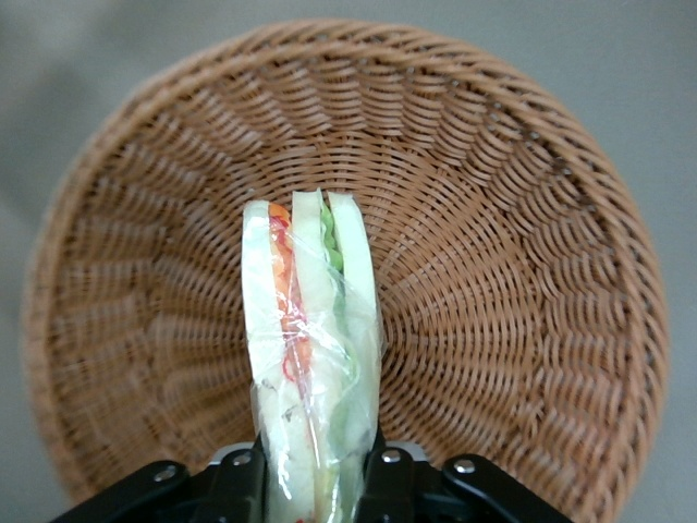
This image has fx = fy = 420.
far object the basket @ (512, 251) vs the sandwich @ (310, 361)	the basket
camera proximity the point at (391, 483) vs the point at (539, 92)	the point at (391, 483)
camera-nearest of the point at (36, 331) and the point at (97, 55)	the point at (36, 331)
